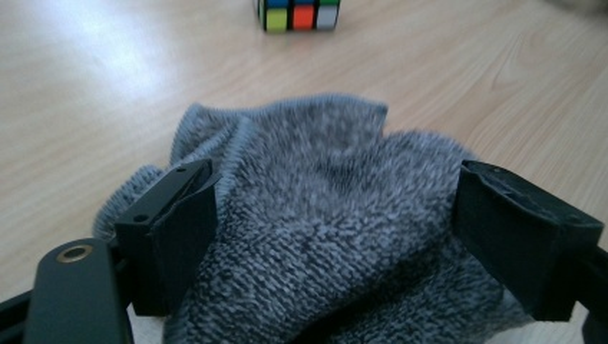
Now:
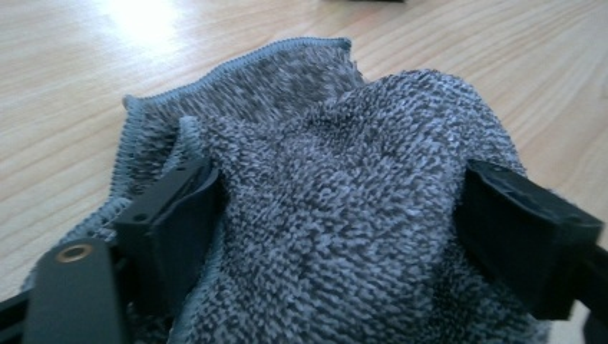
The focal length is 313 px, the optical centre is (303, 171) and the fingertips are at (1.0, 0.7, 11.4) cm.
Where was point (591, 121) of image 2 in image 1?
[482, 105]
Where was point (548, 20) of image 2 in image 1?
[451, 34]
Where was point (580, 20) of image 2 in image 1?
[477, 33]
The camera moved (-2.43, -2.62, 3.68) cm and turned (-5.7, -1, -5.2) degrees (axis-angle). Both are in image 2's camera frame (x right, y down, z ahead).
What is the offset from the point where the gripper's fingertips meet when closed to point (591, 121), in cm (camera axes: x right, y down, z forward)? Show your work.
Match in image 1: (482, 105)
Lens distortion: small
Without the rotation = (482, 105) rotated by (5.7, 1, 5.2) degrees = (501, 88)
Parallax in x = 501 - 591 = -90 px
Pixels from centre = 501 - 303 = 198 px
Depth = (focal length * move right - pixels from centre * move ahead) / parallax = (313 * (-2.43) - 198 * 3.68) / (-90) = (-760.59 - 728.64) / (-90) = -1489.23 / (-90) = 16.5 cm
Right of the camera ≈ 15.4 cm
Down from the camera ≈ -2.7 cm
Offset = (right, down, depth) - fingertips = (15.4, -2.7, 16.5) - (1.0, 0.7, 11.4) = (14.4, -3.4, 5.1) cm
Between the fingers? no
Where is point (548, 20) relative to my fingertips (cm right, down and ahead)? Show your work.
Match in image 1: (451, 34)
Lens distortion: small
Without the rotation = (451, 34) rotated by (5.7, 1, 5.2) degrees = (479, 9)
Parallax in x = 479 - 548 = -69 px
Pixels from centre = 479 - 303 = 176 px
Depth = (focal length * move right - pixels from centre * move ahead) / parallax = (313 * (-2.43) - 176 * 3.68) / (-69) = (-760.59 - 647.68) / (-69) = -1408.27 / (-69) = 20.4 cm
Right of the camera ≈ 16.2 cm
Down from the camera ≈ -10.0 cm
Offset = (right, down, depth) - fingertips = (16.2, -10.0, 20.4) - (1.0, 0.7, 11.4) = (15.2, -10.7, 9.0) cm
Between the fingers? no
